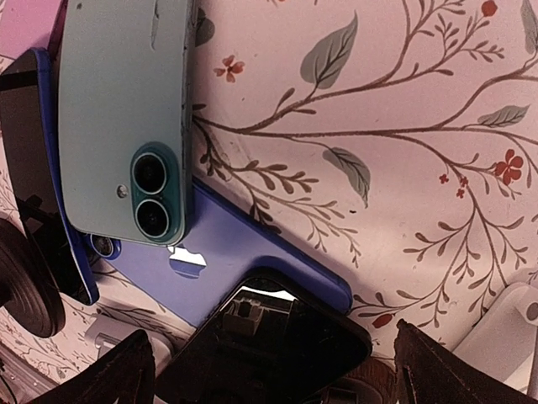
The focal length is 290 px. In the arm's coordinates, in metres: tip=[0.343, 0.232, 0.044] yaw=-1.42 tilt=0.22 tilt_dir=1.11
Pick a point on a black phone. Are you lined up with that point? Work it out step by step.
Black phone: pixel (269, 341)
Where the gripper would land: (283, 305)
Gap right in the image: about -0.007 m
Gap up in the image: about -0.021 m
Image right, in the arm's axes = (cos(yaw), sin(yaw)) = (cos(-1.42), sin(-1.42)) = (0.150, -0.989)
Image up, in the arm's axes = (-sin(yaw), cos(yaw)) = (0.989, 0.150)
Move = gap right * image right + gap up * image up = -0.007 * (0.150, -0.989) + (-0.021) * (0.989, 0.150) = (-0.022, 0.004) m
New position = tip + move = (0.343, 0.232) + (-0.022, 0.004) = (0.321, 0.236) m
Length of the move = sqrt((-0.022)^2 + 0.004^2) = 0.022 m
Lined up (within 0.02 m)? 0.022 >= 0.02, so no
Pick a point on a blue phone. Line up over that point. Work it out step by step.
Blue phone: pixel (243, 264)
Where the gripper would land: (283, 305)
Gap right in the image: about -0.019 m
Gap up in the image: about 0.015 m
Image right, in the arm's axes = (cos(yaw), sin(yaw)) = (cos(-1.42), sin(-1.42)) = (0.150, -0.989)
Image up, in the arm's axes = (-sin(yaw), cos(yaw)) = (0.989, 0.150)
Move = gap right * image right + gap up * image up = -0.019 * (0.150, -0.989) + 0.015 * (0.989, 0.150) = (0.012, 0.021) m
New position = tip + move = (0.343, 0.232) + (0.012, 0.021) = (0.355, 0.253) m
Length of the move = sqrt(0.012^2 + 0.021^2) = 0.024 m
Lined up already (within 0.02 m)? 0.024 >= 0.02, so no
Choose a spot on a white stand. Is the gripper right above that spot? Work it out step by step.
White stand: pixel (505, 324)
Where the gripper would land: (283, 305)
Gap right in the image: about 0.123 m
Gap up in the image: about -0.024 m
Image right, in the arm's axes = (cos(yaw), sin(yaw)) = (cos(-1.42), sin(-1.42)) = (0.150, -0.989)
Image up, in the arm's axes = (-sin(yaw), cos(yaw)) = (0.989, 0.150)
Move = gap right * image right + gap up * image up = 0.123 * (0.150, -0.989) + (-0.024) * (0.989, 0.150) = (-0.005, -0.125) m
New position = tip + move = (0.343, 0.232) + (-0.005, -0.125) = (0.338, 0.107) m
Length of the move = sqrt((-0.005)^2 + (-0.125)^2) = 0.125 m
Lined up (within 0.02 m)? 0.125 >= 0.02, so no
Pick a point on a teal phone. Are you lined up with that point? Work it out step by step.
Teal phone: pixel (123, 108)
Where the gripper would land: (283, 305)
Gap right in the image: about -0.062 m
Gap up in the image: about 0.083 m
Image right, in the arm's axes = (cos(yaw), sin(yaw)) = (cos(-1.42), sin(-1.42)) = (0.150, -0.989)
Image up, in the arm's axes = (-sin(yaw), cos(yaw)) = (0.989, 0.150)
Move = gap right * image right + gap up * image up = -0.062 * (0.150, -0.989) + 0.083 * (0.989, 0.150) = (0.073, 0.074) m
New position = tip + move = (0.343, 0.232) + (0.073, 0.074) = (0.416, 0.306) m
Length of the move = sqrt(0.073^2 + 0.074^2) = 0.104 m
Lined up (within 0.02 m)? 0.104 >= 0.02, so no
